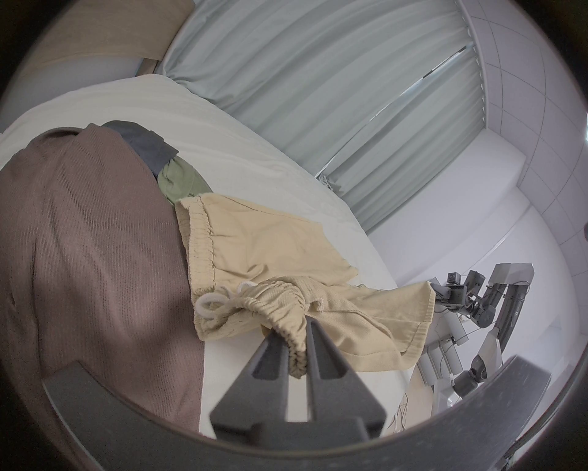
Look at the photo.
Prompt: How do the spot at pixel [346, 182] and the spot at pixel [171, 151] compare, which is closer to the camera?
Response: The spot at pixel [171, 151].

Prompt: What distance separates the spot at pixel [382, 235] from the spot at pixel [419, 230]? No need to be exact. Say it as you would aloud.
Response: Fifty-one centimetres.

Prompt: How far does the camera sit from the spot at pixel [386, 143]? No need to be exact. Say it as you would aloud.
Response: One hundred twenty-one centimetres.

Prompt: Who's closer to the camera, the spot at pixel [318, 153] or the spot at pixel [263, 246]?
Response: The spot at pixel [263, 246].

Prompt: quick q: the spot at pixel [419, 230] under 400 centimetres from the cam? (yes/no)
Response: Yes.

